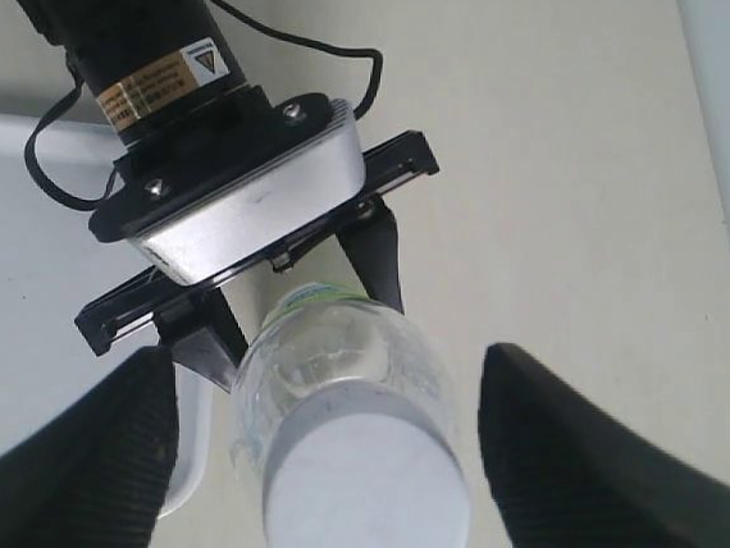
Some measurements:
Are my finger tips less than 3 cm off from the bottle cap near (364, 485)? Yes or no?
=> yes
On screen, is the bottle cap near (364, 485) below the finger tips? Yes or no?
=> yes
